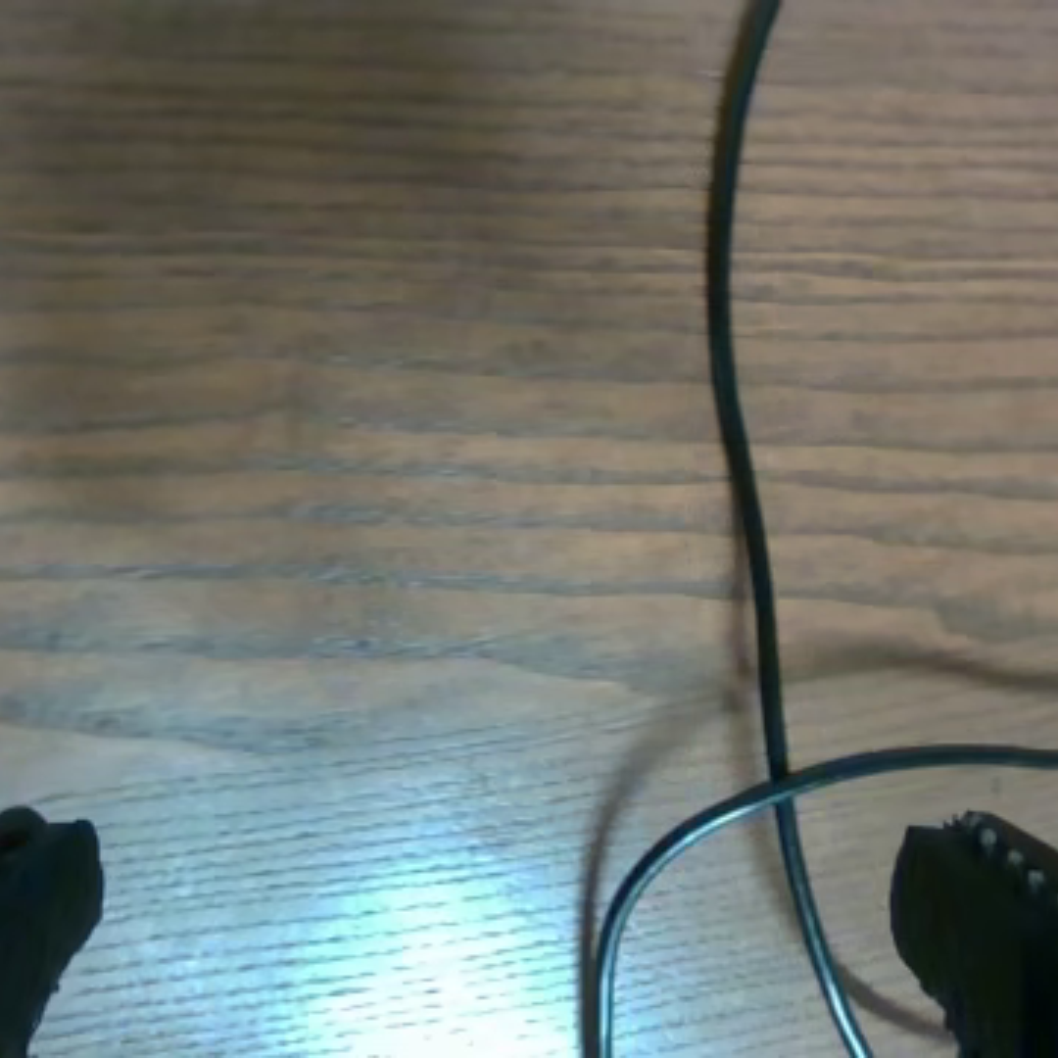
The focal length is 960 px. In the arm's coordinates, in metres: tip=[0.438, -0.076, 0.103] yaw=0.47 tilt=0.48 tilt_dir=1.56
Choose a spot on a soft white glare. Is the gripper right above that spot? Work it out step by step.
Soft white glare: at (395, 880)
Where the gripper would land: (375, 671)
Offset right in the picture ≈ 0.004 m
Offset up in the picture ≈ -0.046 m
Picture right, in the arm's axes = (cos(yaw), sin(yaw)) = (cos(0.47), sin(0.47)) = (0.892, 0.453)
Picture up, in the arm's axes = (-sin(yaw), cos(yaw)) = (-0.453, 0.892)
Move = offset right × picture right + offset up × picture up = 0.004 × (0.892, 0.453) + (-0.046) × (-0.453, 0.892) = (0.024, -0.039) m
Goal = tip + move = (0.438, -0.076) + (0.024, -0.039) = (0.462, -0.115) m
Length of the move = √(0.024² + (-0.039)²) = 0.046 m
Lined up (within 0.02 m)? 0.046 ≥ 0.02, so no
